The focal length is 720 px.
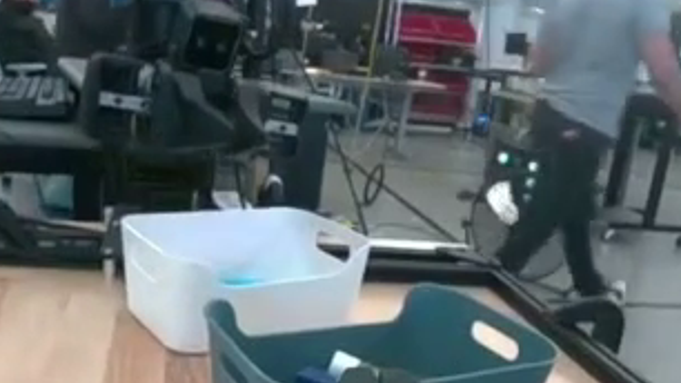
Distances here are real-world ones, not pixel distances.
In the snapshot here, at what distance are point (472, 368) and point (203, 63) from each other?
32.0 centimetres

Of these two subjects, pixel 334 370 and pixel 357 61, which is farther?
pixel 357 61

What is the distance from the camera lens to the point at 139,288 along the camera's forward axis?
593 millimetres

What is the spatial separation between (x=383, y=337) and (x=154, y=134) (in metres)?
0.228

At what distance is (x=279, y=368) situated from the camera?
48.5 centimetres

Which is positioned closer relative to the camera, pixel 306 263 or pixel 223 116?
pixel 223 116

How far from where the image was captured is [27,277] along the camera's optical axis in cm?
67.5

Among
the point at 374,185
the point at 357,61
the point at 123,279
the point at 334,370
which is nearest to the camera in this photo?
the point at 334,370

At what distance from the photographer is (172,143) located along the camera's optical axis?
537 millimetres

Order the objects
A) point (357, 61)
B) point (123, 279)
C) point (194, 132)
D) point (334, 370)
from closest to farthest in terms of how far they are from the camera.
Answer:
point (334, 370), point (194, 132), point (123, 279), point (357, 61)

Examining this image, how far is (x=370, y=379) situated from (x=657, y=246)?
5.247 meters

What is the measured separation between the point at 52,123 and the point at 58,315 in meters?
0.635

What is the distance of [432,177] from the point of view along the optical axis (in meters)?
4.128

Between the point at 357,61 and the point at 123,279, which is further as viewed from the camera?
the point at 357,61

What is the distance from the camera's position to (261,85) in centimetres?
61.5

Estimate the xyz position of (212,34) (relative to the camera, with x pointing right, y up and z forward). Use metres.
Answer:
(-0.103, 0.124, 0.587)

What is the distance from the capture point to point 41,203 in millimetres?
1056

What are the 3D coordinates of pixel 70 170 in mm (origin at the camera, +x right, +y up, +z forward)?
(-404, 31, 1064)

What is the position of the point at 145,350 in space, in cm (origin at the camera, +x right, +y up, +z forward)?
(-15.3, -12.5, 54.9)

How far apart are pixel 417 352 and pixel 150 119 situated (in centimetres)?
26.6

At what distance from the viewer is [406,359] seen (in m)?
0.536

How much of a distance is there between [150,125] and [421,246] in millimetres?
441

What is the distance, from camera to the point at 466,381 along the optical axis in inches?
15.31
